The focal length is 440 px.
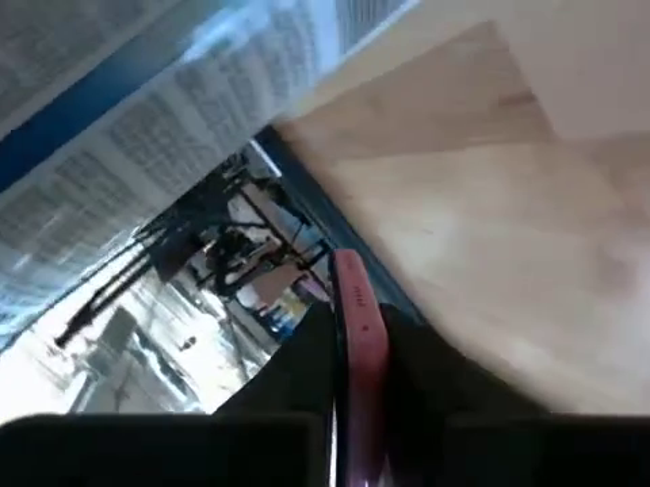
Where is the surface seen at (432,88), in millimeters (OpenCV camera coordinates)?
(42, -61, 172)

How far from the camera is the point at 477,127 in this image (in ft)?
0.547

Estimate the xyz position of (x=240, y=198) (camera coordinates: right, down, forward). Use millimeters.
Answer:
(-393, -210, 2029)

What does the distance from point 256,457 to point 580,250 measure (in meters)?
0.175

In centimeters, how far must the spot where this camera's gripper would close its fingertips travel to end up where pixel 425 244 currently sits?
21.7

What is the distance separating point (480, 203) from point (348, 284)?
13.1 cm

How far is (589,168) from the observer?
13.6 cm

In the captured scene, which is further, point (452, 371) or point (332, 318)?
point (332, 318)

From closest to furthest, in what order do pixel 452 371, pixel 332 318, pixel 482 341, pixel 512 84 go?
pixel 452 371
pixel 332 318
pixel 512 84
pixel 482 341

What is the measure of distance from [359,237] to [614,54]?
1.212ft

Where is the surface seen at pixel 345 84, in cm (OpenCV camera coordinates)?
(1.1, -8.4, 23.0)

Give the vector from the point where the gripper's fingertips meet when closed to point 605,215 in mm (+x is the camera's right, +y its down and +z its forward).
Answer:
(85, -29, 36)

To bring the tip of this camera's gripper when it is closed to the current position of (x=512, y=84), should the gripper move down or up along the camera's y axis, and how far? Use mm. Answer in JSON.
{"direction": "up", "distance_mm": 69}

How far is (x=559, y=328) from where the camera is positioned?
0.239 meters

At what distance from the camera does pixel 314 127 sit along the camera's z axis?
1.066 feet

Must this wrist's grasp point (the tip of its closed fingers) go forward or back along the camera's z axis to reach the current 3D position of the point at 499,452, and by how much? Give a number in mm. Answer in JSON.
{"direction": "back", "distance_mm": 61}

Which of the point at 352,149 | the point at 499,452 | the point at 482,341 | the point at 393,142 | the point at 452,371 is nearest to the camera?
the point at 499,452

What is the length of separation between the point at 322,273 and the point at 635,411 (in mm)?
1789

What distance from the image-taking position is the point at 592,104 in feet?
0.388

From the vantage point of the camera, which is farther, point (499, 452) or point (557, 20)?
point (557, 20)

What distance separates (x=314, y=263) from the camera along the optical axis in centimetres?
200.1

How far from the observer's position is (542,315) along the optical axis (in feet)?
0.805

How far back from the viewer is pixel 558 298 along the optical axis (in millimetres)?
215

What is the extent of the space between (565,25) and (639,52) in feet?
0.060

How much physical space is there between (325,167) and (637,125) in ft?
0.918

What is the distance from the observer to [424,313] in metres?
0.496
